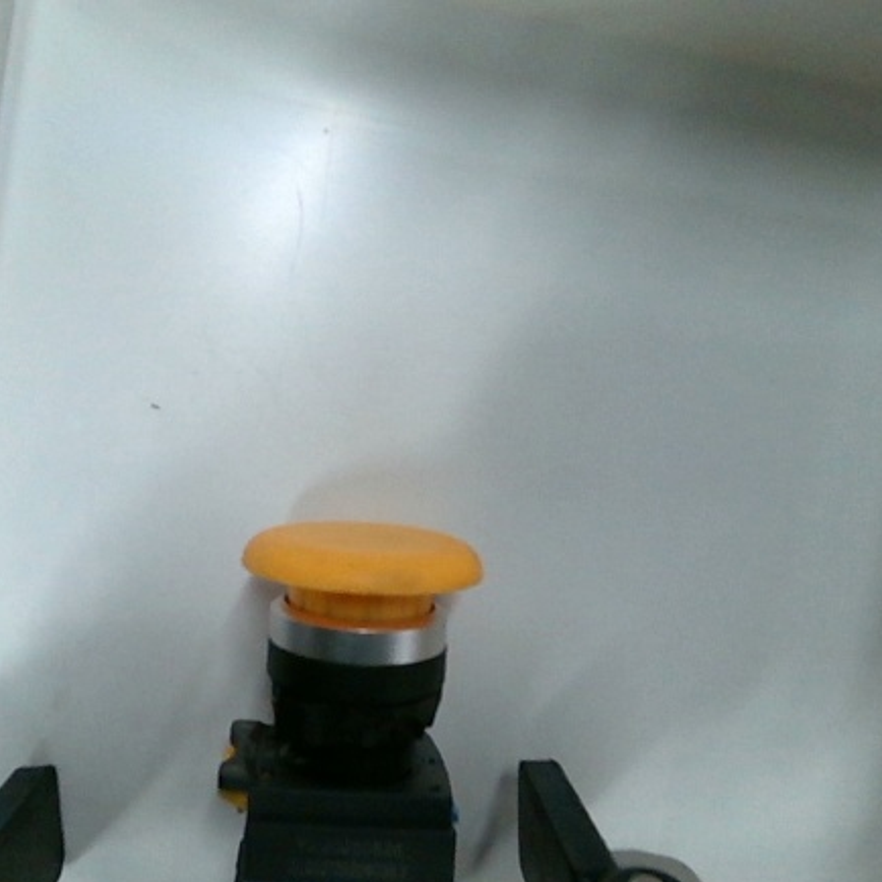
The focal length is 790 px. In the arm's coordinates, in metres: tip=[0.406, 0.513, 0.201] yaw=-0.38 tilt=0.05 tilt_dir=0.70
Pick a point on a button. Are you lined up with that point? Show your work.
Button: pixel (354, 702)
Where the gripper would land: (290, 777)
Offset right in the picture ~ 0.012 m
Offset up in the picture ~ 0.026 m
Picture right, in the arm's axes = (cos(yaw), sin(yaw)) = (cos(-0.38), sin(-0.38)) = (0.929, -0.371)
Picture up, in the arm's axes = (-sin(yaw), cos(yaw)) = (0.371, 0.929)
Move = offset right * picture right + offset up * picture up = 0.012 * (0.929, -0.371) + 0.026 * (0.371, 0.929) = (0.021, 0.020) m
New position = tip + move = (0.406, 0.513) + (0.021, 0.020) = (0.427, 0.533) m
Distance to move = sqrt(0.021**2 + 0.020**2) = 0.029 m
Lined up (within 0.02 m)? 0.029 >= 0.02, so no
